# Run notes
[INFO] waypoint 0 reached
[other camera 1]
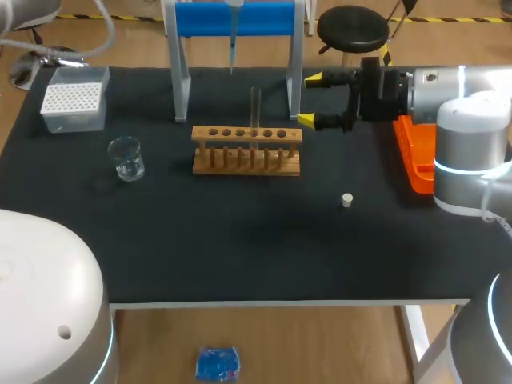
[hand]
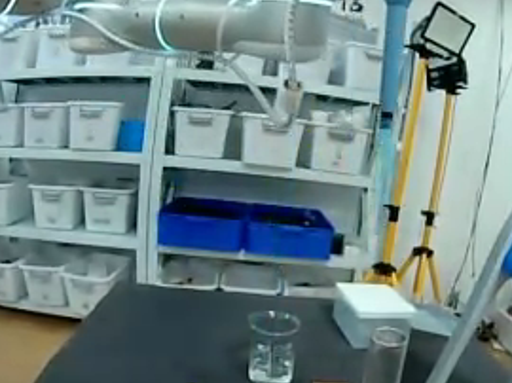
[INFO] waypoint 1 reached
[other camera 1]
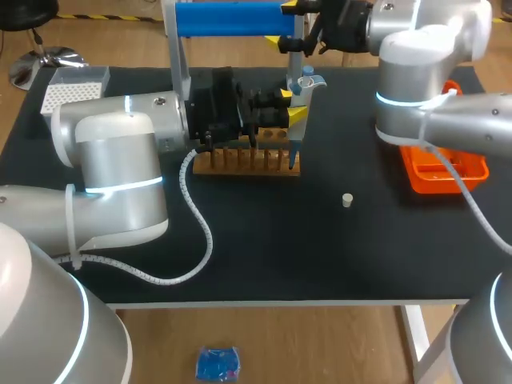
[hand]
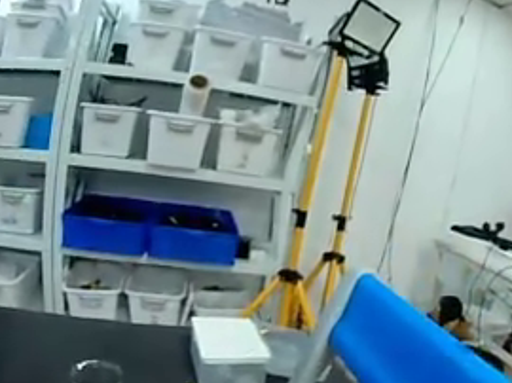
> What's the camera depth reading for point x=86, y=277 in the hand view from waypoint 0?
188 centimetres
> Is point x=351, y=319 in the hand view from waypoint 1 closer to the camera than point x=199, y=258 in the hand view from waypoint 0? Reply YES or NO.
YES
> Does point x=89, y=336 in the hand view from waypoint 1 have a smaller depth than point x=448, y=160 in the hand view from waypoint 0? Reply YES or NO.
YES
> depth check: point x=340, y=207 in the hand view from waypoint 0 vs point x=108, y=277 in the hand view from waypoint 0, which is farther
Point x=340, y=207 in the hand view from waypoint 0
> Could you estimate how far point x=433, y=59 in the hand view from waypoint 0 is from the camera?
195 centimetres
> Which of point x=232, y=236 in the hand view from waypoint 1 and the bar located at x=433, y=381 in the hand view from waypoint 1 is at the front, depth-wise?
The bar located at x=433, y=381 in the hand view from waypoint 1
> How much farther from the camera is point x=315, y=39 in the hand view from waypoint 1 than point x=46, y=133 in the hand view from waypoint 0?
44 centimetres
